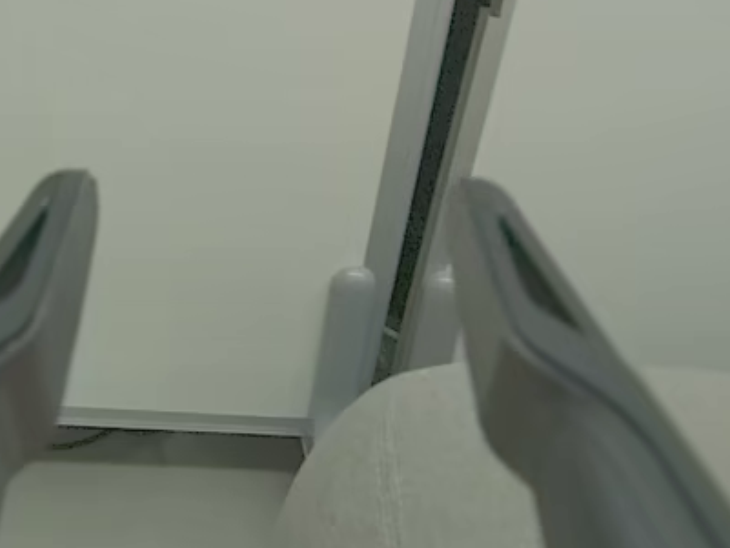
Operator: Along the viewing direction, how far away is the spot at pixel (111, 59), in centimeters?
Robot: 63.2 cm
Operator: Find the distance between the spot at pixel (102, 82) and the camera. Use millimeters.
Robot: 640 mm
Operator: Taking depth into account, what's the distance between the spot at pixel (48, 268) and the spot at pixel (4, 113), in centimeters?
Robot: 61.5 cm
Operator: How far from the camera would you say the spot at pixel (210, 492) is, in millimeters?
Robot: 849 mm
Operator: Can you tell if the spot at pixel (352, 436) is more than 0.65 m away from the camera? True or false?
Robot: False
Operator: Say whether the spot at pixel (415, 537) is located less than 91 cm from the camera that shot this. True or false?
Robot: True
